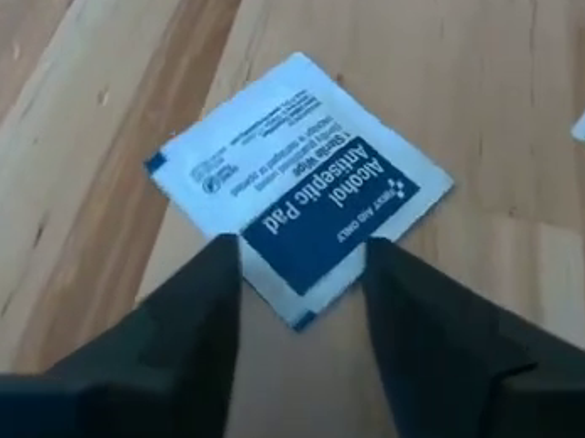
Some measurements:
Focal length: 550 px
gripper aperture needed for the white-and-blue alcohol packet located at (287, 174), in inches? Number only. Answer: 1.4
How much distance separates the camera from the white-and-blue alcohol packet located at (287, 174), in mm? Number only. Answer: 99
